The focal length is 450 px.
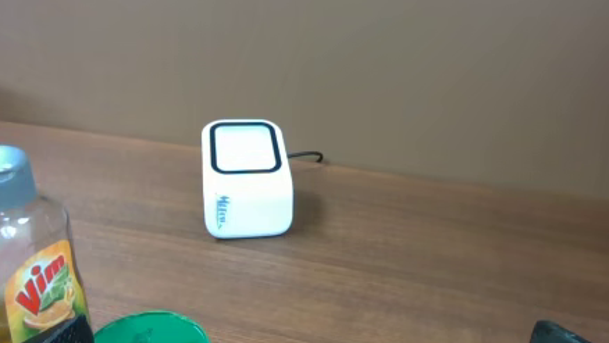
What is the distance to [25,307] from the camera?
0.239 m

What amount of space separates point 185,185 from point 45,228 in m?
0.320

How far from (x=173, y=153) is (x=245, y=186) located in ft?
0.809

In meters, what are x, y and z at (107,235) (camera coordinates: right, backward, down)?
(-0.198, -0.454, 0.064)

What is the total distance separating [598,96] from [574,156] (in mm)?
79

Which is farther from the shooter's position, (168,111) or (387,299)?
(168,111)

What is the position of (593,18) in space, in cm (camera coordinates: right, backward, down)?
(32.6, -50.2, -17.3)

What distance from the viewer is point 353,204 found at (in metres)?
0.539

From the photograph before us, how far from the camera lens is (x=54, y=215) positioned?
0.251 metres

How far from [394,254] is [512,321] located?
122 millimetres

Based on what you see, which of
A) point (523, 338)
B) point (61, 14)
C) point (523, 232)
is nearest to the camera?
point (523, 338)

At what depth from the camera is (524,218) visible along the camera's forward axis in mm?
528

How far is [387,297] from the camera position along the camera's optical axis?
0.389 m

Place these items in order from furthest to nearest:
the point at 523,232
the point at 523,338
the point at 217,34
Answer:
the point at 217,34, the point at 523,232, the point at 523,338

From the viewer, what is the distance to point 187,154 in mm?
647

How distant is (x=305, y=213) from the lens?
51.5cm

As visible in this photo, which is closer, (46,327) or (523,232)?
(46,327)

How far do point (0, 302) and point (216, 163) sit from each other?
0.810ft

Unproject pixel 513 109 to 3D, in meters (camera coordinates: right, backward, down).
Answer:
(0.263, -0.561, -0.078)

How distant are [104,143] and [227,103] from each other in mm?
195

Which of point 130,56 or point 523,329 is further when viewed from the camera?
point 130,56

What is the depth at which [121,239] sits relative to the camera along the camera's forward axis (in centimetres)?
44.8

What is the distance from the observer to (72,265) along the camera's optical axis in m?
0.266
